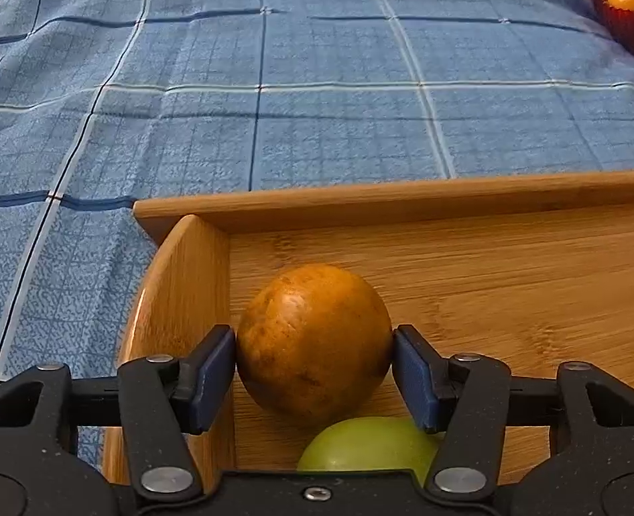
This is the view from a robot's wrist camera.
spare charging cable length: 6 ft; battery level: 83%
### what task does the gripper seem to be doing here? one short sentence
It seems to be picking up or placing a round fruit at the wooden tray.

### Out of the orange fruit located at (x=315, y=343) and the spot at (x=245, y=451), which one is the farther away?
The spot at (x=245, y=451)

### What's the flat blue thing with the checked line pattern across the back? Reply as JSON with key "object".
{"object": "tablecloth"}

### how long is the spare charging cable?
6 ft

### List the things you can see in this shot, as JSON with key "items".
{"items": ["black gripper", "round orange fruit", "green fruit", "wooden tray", "blue checked cloth", "red and yellow object at top right corner"]}

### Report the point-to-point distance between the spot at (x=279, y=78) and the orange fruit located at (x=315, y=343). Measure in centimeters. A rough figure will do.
24 cm

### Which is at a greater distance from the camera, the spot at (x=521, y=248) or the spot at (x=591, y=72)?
The spot at (x=591, y=72)

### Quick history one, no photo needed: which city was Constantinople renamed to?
Istanbul

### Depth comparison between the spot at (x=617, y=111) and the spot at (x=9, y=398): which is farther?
The spot at (x=617, y=111)

